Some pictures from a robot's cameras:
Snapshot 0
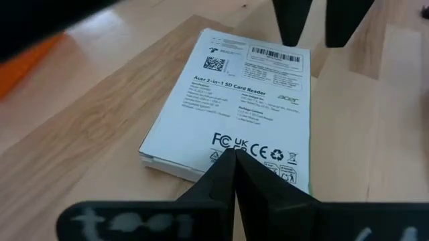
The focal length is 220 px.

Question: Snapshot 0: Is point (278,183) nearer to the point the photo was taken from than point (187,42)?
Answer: Yes.

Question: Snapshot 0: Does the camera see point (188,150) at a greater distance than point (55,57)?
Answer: No.

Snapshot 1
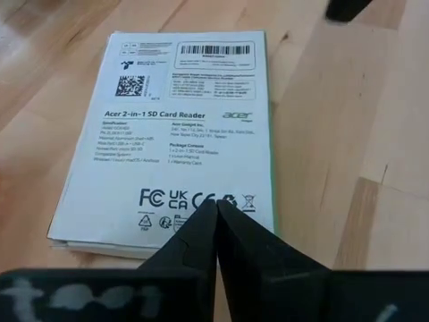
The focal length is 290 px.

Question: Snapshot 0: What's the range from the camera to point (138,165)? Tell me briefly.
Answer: The depth of point (138,165) is 11.8 cm.

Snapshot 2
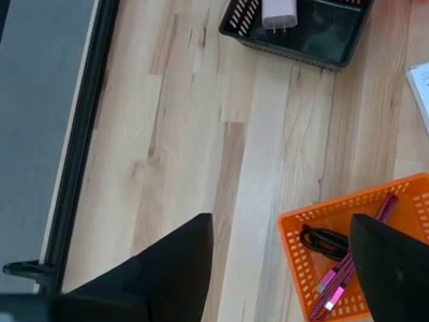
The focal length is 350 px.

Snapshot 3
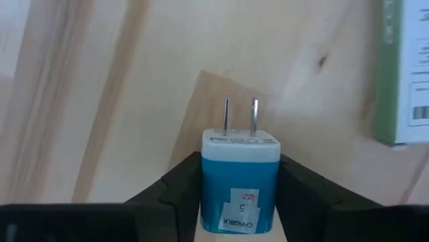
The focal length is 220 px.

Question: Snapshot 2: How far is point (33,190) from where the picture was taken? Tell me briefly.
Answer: The depth of point (33,190) is 170.2 cm.

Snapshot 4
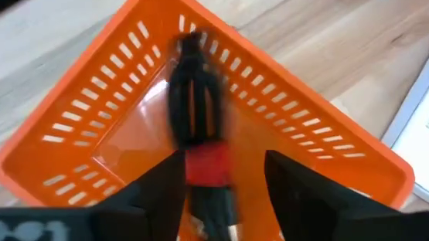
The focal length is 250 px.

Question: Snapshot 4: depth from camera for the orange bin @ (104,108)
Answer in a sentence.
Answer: In camera coordinates, the orange bin @ (104,108) has a depth of 14.5 cm.

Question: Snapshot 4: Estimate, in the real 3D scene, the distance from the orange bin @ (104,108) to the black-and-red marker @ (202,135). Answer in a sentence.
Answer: The distance of the orange bin @ (104,108) from the black-and-red marker @ (202,135) is about 6.5 cm.

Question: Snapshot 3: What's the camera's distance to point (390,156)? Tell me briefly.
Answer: From the lens, point (390,156) is about 11.9 cm away.

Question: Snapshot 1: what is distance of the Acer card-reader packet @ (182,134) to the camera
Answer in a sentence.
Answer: The Acer card-reader packet @ (182,134) is at a depth of 13.3 cm.

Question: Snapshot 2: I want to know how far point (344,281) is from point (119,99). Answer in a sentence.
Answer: The actual distance between point (344,281) and point (119,99) is close to 37.9 cm.

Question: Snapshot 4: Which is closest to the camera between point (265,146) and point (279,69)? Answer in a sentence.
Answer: The nearer to the camera, of point (265,146) and point (279,69), is point (279,69).

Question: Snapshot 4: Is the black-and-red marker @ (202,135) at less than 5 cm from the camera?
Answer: No.

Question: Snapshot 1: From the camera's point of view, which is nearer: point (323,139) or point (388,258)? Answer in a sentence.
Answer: In the comparison between point (323,139) and point (388,258), the closer to the camera is point (388,258).

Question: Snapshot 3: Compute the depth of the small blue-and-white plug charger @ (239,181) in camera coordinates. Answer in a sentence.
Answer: The estimated depth of the small blue-and-white plug charger @ (239,181) from the camera is 8.5 cm.

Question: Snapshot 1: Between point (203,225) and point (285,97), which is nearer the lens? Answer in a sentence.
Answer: When point (285,97) and point (203,225) are compared by distance to the camera, the closer is point (203,225).

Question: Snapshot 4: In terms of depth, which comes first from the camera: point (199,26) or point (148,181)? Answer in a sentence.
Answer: In the depth comparison of point (199,26) and point (148,181), the closer one is point (148,181).

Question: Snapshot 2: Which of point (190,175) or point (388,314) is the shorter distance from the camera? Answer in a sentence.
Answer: Comparing point (190,175) and point (388,314), the smaller distance from the camera belongs to point (388,314).

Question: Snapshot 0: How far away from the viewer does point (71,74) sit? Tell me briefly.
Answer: The distance between the lens and point (71,74) is 15.3 cm.

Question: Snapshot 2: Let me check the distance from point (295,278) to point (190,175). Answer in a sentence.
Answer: The actual distance between point (295,278) and point (190,175) is close to 19.0 cm.

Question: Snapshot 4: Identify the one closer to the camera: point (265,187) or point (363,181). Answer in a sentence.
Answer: In the comparison between point (265,187) and point (363,181), the closer to the camera is point (363,181).

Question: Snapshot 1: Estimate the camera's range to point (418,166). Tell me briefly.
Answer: The depth of point (418,166) is 12.7 cm.

